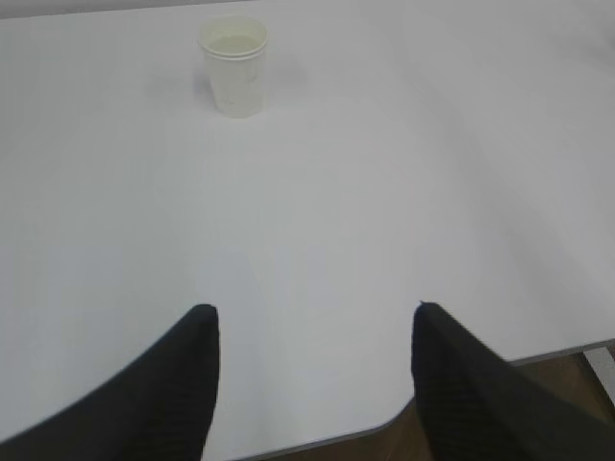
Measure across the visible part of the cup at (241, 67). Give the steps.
Real size ~ 5.8 cm
Edge pixels: (206, 67), (262, 67)
Apparent size = 262 - 206 = 56 px
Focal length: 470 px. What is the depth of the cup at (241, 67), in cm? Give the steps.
Depth = focal length * real size / apparent size = 470 * 5.8 / 56 = 48.7 cm
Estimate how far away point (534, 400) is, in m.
0.076
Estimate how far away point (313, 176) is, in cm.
47.7
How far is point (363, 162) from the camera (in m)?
0.491
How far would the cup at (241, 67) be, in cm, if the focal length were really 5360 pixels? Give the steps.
Depth = focal length * real size / apparent size = 5360 * 5.8 / 56 = 555.1 cm
